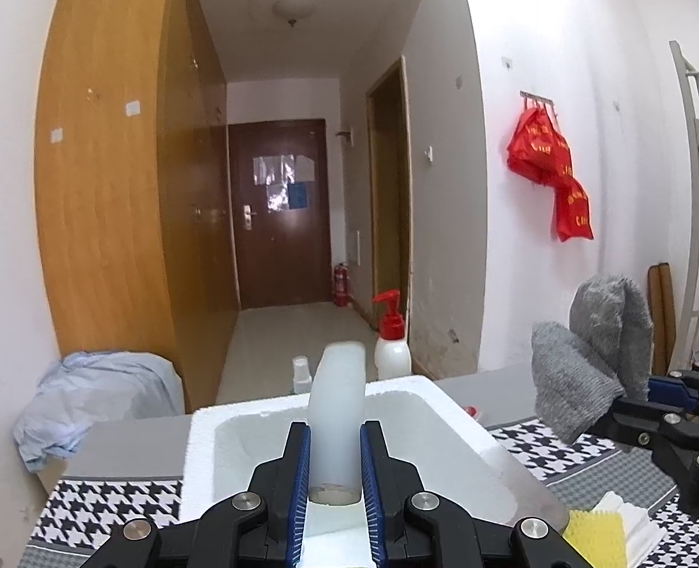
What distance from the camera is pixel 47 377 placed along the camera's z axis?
1.020 metres

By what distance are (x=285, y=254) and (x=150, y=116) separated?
2.753 metres

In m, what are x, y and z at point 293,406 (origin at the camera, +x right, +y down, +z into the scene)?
(-0.039, 0.084, 0.236)

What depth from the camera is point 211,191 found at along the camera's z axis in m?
2.462

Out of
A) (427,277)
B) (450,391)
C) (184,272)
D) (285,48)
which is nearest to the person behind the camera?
(450,391)

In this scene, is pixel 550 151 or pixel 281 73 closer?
pixel 550 151

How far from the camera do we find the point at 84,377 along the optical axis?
41.53 inches

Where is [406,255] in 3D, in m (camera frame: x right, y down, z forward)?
(0.372, -0.190, 2.326)

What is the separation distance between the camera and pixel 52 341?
3.680 feet

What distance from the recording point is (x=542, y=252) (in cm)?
146.0

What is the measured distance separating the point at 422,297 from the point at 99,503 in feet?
6.355

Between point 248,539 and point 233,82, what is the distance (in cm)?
418.7

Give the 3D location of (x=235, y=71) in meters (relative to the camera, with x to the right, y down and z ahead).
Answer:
(-1.096, -2.193, 3.061)

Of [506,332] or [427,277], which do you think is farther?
[427,277]

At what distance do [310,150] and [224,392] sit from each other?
2693 millimetres

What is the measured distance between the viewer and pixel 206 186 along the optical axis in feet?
7.461

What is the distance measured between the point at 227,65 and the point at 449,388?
3.514 meters

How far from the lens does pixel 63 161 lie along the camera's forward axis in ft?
3.429

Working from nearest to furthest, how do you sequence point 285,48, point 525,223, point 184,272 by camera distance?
point 525,223, point 184,272, point 285,48

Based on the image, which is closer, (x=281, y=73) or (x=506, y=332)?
(x=506, y=332)

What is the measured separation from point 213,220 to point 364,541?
2.595 metres

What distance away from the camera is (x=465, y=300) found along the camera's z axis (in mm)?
1598

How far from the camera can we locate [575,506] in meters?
0.279
